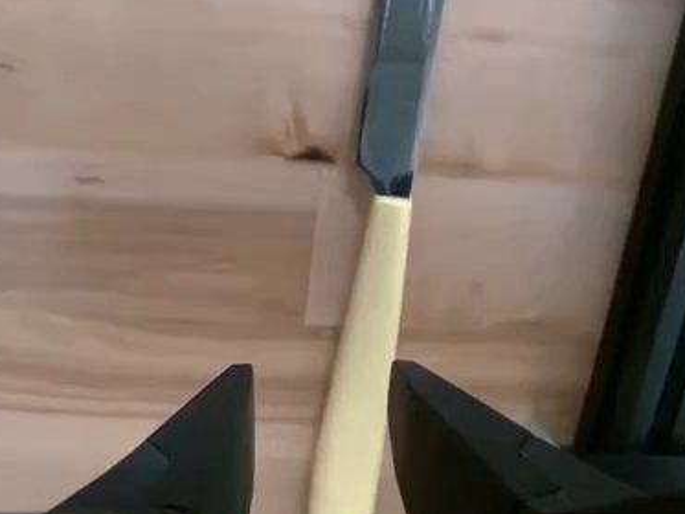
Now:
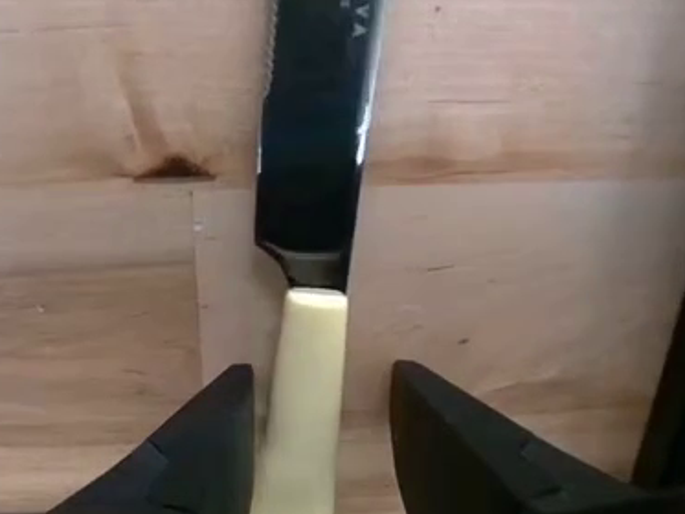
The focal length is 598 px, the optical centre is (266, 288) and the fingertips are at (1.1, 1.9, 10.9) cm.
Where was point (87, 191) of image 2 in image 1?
[256, 163]
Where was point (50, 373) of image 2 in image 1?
[213, 283]
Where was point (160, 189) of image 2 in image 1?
[301, 167]
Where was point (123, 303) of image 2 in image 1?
[268, 238]
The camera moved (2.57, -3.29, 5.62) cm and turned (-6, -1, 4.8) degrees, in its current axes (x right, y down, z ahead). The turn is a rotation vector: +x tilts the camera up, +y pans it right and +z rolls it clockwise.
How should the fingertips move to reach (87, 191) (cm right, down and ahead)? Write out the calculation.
Same point in image 1: (256, 163)
Lens distortion: small
Without the rotation = (256, 163) rotated by (6, 1, -4.8) degrees = (253, 97)
Parallax in x = 253 - 87 = 166 px
Pixels from centre = 253 - 266 = -13 px
Depth = (focal length × move right - pixels from centre × move ahead) / parallax = (598 × 2.57 - (-13) × 5.62) / 166 = (1536.86 - (-73.06)) / 166 = 1609.92 / 166 = 9.7 cm
Right of the camera = (x - centre x) × depth / focal length = (87 - 266) × 9.7 / 598 = -2.9 cm
Down from the camera = (y - centre y) × depth / focal length = (191 - 288) × 9.7 / 598 = -1.6 cm
From the fingertips = (right, down, depth) - fingertips = (-2.9, -1.6, 9.7) - (1.1, 1.9, 10.9) = (-4.0, -3.5, -1.2) cm
If I closed now, would that point be between the fingertips? no
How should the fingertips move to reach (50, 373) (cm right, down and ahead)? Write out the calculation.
Same point in image 1: (213, 283)
Lens distortion: small
Without the rotation = (213, 283) rotated by (6, 1, -4.8) degrees = (220, 224)
Parallax in x = 220 - 50 = 170 px
Pixels from centre = 220 - 266 = -46 px
Depth = (focal length × move right - pixels from centre × move ahead) / parallax = (598 × 2.57 - (-46) × 5.62) / 170 = (1536.86 - (-258.52)) / 170 = 1795.38 / 170 = 10.6 cm
Right of the camera = (x - centre x) × depth / focal length = (50 - 266) × 10.6 / 598 = -3.8 cm
Down from the camera = (y - centre y) × depth / focal length = (373 - 288) × 10.6 / 598 = 1.5 cm
From the fingertips = (right, down, depth) - fingertips = (-3.8, 1.5, 10.6) - (1.1, 1.9, 10.9) = (-4.9, -0.4, -0.3) cm
If I closed now, would that point be between the fingertips? maybe
